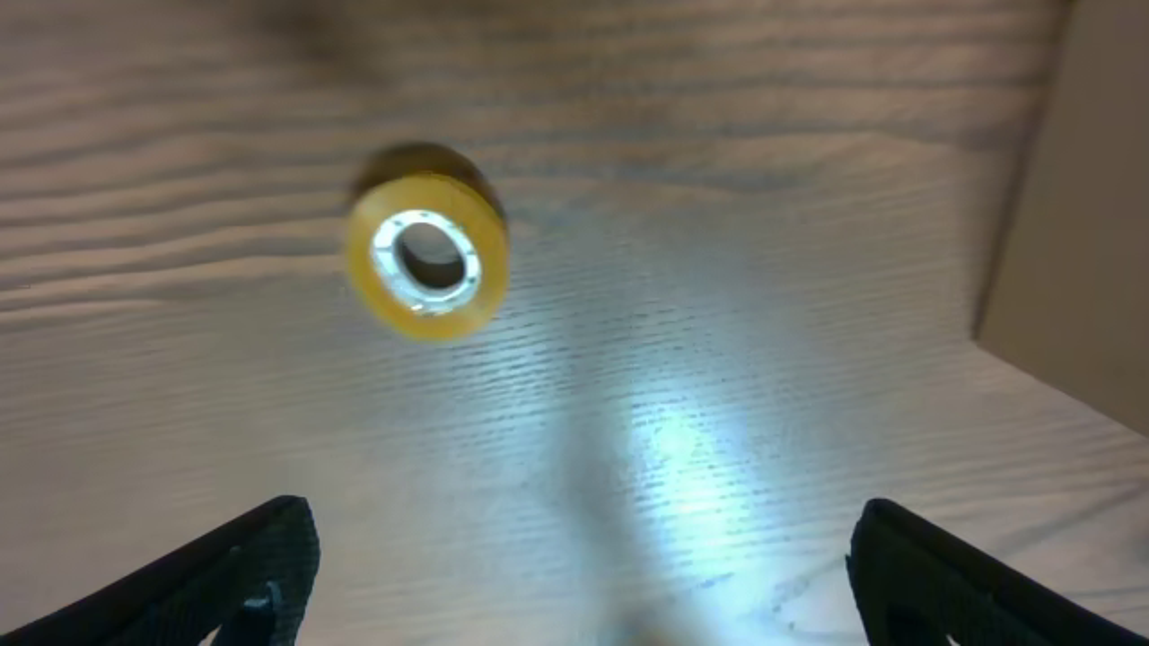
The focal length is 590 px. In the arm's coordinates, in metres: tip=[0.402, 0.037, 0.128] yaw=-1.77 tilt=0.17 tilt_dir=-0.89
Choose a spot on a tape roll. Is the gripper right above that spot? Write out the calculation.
Tape roll: pixel (428, 266)
Where the gripper would land: (537, 301)
Gap right in the image: about -0.040 m
Gap up in the image: about 0.014 m
Image right, in the arm's axes = (cos(yaw), sin(yaw)) = (cos(-1.77), sin(-1.77)) = (-0.198, -0.980)
Image up, in the arm's axes = (-sin(yaw), cos(yaw)) = (0.980, -0.198)
Move = gap right * image right + gap up * image up = -0.040 * (-0.198, -0.980) + 0.014 * (0.980, -0.198) = (0.022, 0.036) m
Target = tip + move = (0.402, 0.037) + (0.022, 0.036) = (0.424, 0.073) m
Distance to move = sqrt(0.022^2 + 0.036^2) = 0.042 m
Lined up (within 0.02 m)? 0.042 >= 0.02, so no
